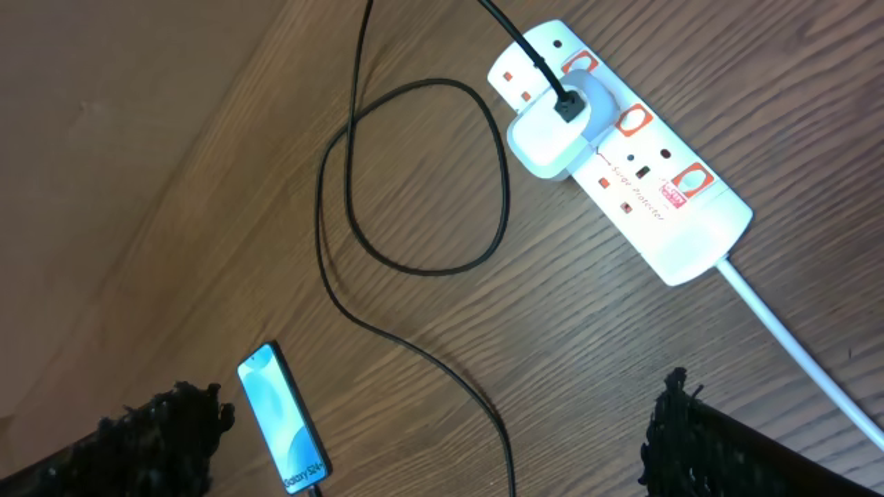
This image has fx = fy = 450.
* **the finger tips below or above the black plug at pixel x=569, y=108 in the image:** Below
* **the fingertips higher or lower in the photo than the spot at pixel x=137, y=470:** Higher
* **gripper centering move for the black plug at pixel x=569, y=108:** Right: 0.079 m, then up: 0.034 m
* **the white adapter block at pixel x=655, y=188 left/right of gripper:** Right
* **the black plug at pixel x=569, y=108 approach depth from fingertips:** 0.213 m
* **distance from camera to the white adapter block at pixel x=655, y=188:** 0.285 m
